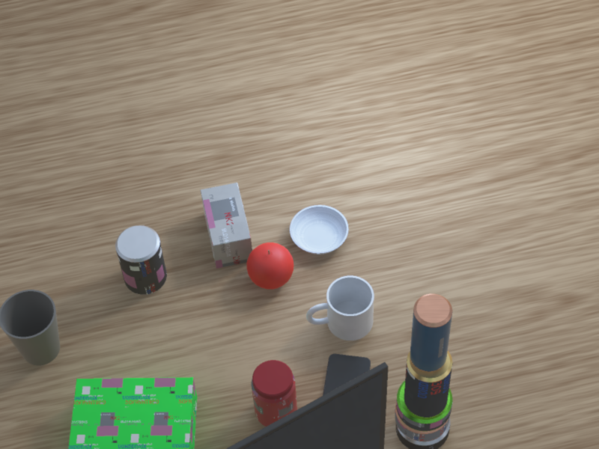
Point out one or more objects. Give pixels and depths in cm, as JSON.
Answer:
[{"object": "bowl", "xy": [319, 229], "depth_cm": 225.2}]

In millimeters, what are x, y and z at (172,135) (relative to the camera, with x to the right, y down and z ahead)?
(-238, -166, 2390)

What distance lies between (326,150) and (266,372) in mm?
545

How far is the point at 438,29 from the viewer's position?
2.524 metres

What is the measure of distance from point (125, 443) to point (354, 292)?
460 mm

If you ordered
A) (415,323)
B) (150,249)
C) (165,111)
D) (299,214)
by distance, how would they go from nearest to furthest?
(415,323) < (150,249) < (299,214) < (165,111)

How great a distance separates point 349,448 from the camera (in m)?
1.730

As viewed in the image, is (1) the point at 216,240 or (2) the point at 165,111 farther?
(2) the point at 165,111

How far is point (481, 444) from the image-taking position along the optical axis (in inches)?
79.17

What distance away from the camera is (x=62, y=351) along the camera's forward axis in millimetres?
2132

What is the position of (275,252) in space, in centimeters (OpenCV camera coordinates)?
(-4.0, 4.7, 214.4)

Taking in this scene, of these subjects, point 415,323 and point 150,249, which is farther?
point 150,249

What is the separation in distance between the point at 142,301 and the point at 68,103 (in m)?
0.480

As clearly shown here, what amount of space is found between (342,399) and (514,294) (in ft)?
2.141

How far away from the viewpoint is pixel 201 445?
202.5cm

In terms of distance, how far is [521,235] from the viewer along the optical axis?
2236 mm

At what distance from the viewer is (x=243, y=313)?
2163mm

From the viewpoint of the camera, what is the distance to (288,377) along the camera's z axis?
1.961 metres
